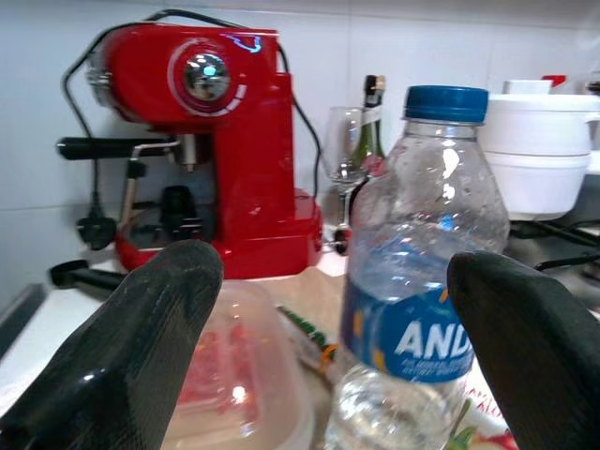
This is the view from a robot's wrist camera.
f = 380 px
Tell me whether point x=103, y=326 is closer to the camera than point x=299, y=305.
yes
Please give distance of point x=177, y=264 from point x=299, y=305. No need to be exact.
0.34 meters
From the camera's viewpoint, is point x=451, y=199 closer in than point x=301, y=206?
yes
I want to know how far point x=507, y=421 is from the camera. No need to be exact.
0.08 meters
